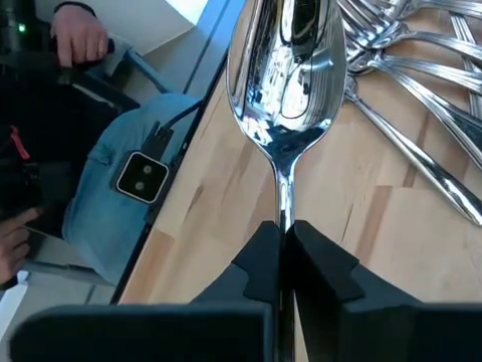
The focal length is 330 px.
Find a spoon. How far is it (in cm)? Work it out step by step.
Position in the image: (287, 64)
Endpoints: (235, 116), (334, 116)
Span in the image = 334 - 235 = 99 px
True span ≈ 3.3 cm
Distance from the camera = focal length * true span / span in the image = 330 * 3.3 / 99 = 11.0 cm
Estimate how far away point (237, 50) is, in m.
0.106
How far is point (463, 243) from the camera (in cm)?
14.0
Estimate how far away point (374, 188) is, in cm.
18.1
